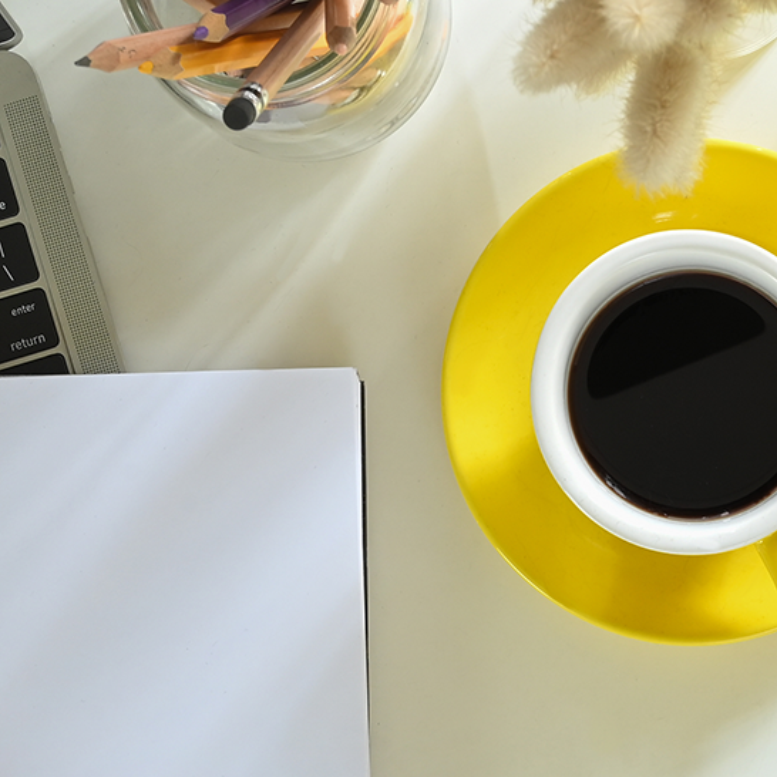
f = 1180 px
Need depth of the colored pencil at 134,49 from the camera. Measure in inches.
10.1 inches
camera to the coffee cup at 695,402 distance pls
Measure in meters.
0.321 meters
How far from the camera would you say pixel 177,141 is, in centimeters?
35.6 centimeters
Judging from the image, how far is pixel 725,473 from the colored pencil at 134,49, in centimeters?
18.9 centimeters
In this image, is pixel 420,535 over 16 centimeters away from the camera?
yes
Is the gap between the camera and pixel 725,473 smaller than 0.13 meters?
no
